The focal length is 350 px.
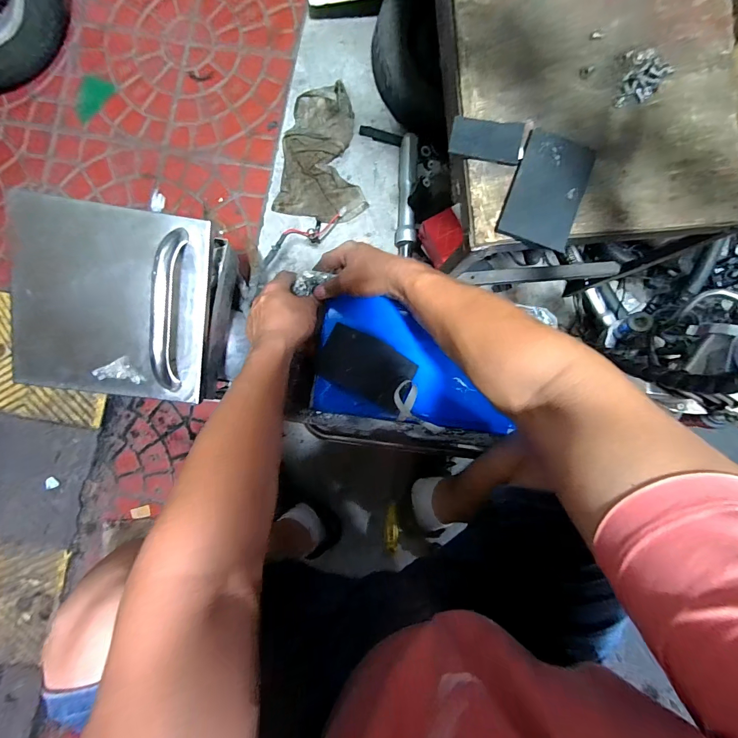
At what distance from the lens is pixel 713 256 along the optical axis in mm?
737

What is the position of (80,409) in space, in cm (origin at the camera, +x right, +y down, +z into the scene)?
(-60.5, 8.4, 73.5)

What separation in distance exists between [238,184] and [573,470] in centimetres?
82.8

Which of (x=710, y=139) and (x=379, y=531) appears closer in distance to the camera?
(x=710, y=139)

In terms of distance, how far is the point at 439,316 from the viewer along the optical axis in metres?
0.36

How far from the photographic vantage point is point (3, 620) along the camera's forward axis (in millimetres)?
708

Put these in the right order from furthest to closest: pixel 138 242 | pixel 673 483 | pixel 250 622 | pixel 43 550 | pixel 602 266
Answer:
pixel 43 550 > pixel 602 266 > pixel 138 242 > pixel 250 622 > pixel 673 483

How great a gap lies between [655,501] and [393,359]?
34.4cm

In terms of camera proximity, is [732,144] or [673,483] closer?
[673,483]

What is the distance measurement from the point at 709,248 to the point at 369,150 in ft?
2.44

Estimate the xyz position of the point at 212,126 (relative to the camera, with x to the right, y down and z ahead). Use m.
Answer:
(-0.345, -0.535, 0.774)

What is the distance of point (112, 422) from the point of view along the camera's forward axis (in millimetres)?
750

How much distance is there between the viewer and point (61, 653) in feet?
0.83

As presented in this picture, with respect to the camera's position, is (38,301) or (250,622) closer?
(250,622)

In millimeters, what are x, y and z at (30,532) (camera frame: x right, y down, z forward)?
(-700, 338, 725)

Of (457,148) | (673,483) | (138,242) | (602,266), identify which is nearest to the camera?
(673,483)

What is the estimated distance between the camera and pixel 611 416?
0.713 ft

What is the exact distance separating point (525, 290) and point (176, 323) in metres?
0.72

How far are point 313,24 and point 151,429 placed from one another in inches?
37.87

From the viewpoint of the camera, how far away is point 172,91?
784 millimetres

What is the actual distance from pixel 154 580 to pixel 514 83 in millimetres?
591

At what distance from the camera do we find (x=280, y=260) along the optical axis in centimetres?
75.7

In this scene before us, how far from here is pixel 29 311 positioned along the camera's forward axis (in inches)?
14.40
